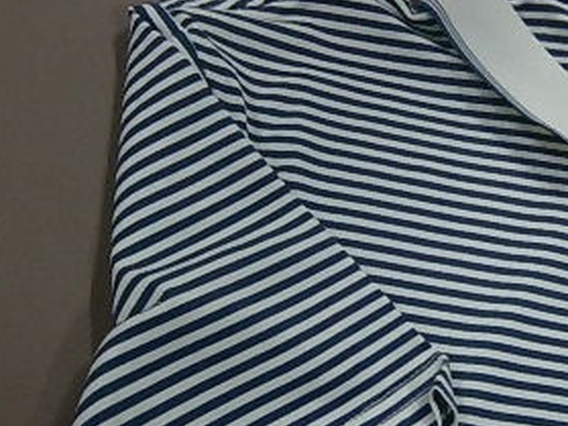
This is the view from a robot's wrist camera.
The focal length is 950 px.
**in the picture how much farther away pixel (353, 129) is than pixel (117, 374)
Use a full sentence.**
The extra depth of pixel (353, 129) over pixel (117, 374) is 0.074 m.

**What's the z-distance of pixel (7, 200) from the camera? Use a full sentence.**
The camera is separated from pixel (7, 200) by 0.322 m.

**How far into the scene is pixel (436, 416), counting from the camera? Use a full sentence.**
Along the camera's viewing axis, pixel (436, 416) is 0.309 m out.

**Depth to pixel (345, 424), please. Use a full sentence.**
The range from the camera to pixel (345, 424) is 0.305 m.

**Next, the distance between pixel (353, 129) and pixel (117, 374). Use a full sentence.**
The 3D distance between pixel (353, 129) and pixel (117, 374) comes to 0.133 m.

